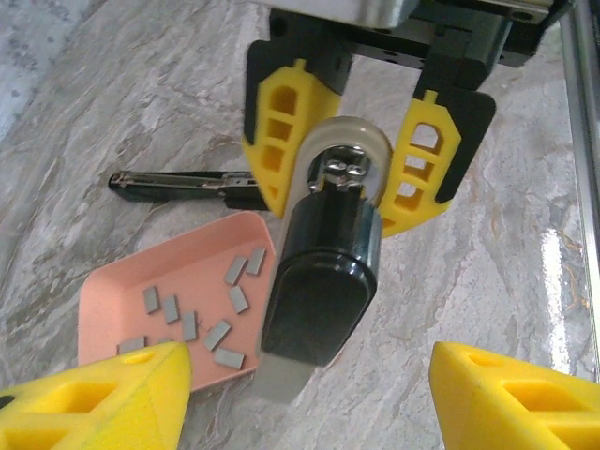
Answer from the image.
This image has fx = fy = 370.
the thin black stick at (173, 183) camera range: 15.1 inches
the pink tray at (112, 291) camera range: 14.0 inches
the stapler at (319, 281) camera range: 3.7 inches
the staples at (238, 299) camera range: 13.0 inches
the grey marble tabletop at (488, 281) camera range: 11.6 inches
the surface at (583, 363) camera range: 10.1 inches
